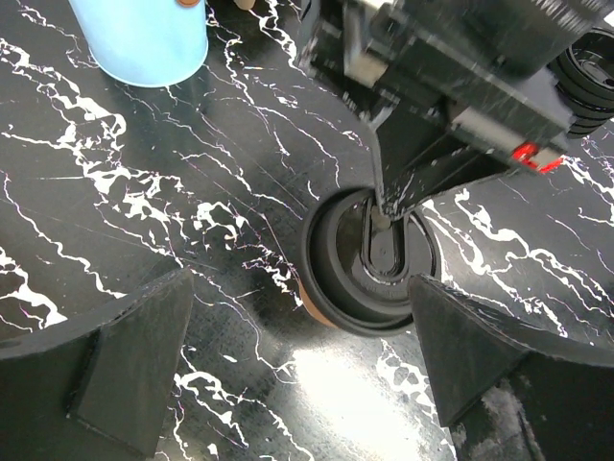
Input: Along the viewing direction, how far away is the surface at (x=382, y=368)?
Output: Roughly 29.4 centimetres
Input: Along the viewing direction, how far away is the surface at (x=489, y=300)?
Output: Roughly 33.3 centimetres
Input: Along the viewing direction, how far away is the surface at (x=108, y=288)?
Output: Roughly 27.4 centimetres
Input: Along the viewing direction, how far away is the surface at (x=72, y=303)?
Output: Roughly 26.6 centimetres
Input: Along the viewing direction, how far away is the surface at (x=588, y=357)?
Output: Roughly 6.8 centimetres
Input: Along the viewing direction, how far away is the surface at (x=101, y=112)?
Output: Roughly 31.8 centimetres
